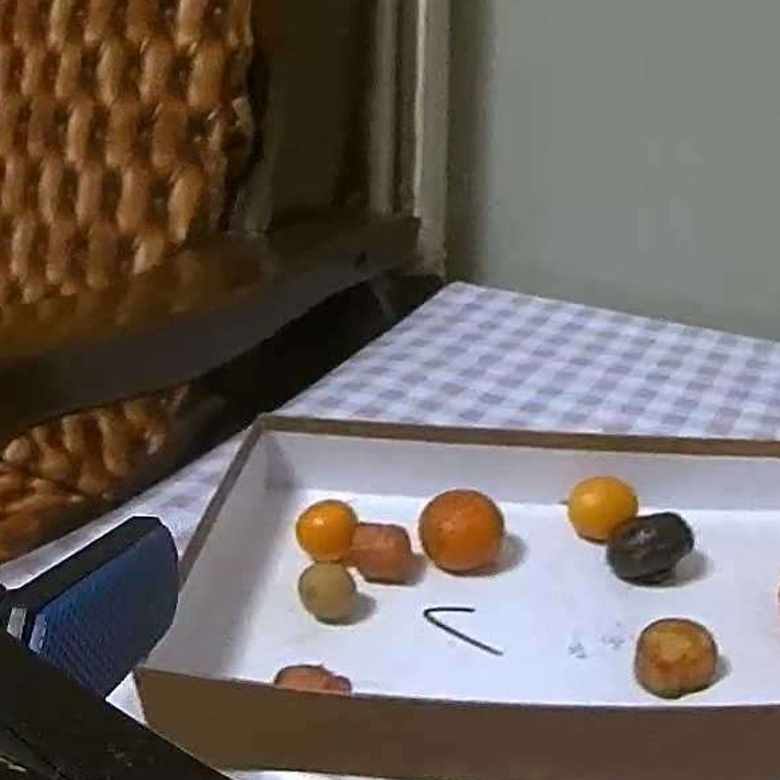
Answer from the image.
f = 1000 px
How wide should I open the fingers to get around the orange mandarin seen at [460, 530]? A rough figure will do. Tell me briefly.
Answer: The orange mandarin seen at [460, 530]: about 4 cm.
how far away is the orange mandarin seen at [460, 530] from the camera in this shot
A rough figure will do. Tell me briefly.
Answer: It's 46 cm away.
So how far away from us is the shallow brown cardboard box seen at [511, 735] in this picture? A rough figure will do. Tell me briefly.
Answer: About 33 cm.
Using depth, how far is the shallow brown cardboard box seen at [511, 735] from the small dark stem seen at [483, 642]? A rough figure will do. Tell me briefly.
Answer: Somewhere around 9 cm.
